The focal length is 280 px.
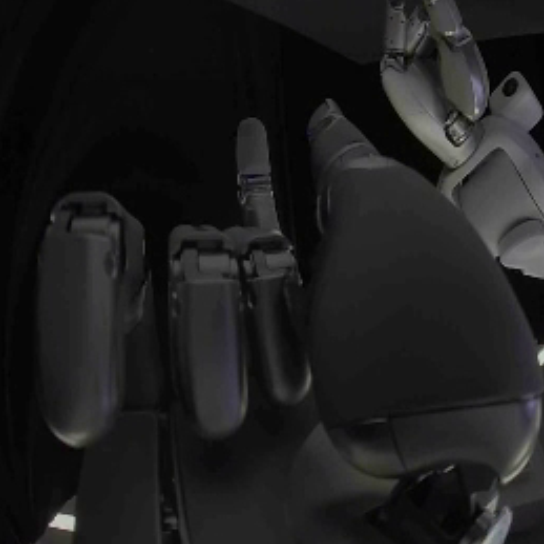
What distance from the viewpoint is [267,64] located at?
0.842m

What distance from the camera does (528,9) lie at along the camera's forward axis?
290 millimetres

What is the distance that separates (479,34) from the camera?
450 millimetres

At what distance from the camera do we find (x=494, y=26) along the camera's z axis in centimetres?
39.4

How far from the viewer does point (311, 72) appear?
0.905m
